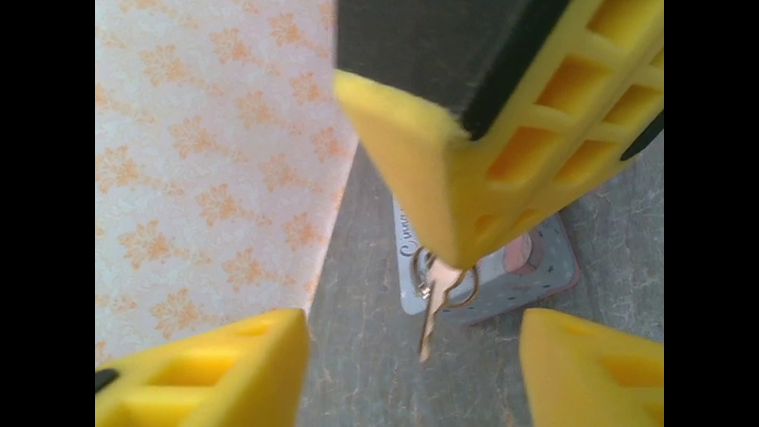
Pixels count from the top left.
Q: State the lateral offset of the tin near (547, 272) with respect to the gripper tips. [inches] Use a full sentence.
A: The side-to-side move that centers the gripper on the tin near (547, 272) is 4 inches to the right.
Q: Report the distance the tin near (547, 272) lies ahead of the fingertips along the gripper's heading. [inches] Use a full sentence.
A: Along the tool axis, the tin near (547, 272) sits beyond the tool tip by 7 inches.
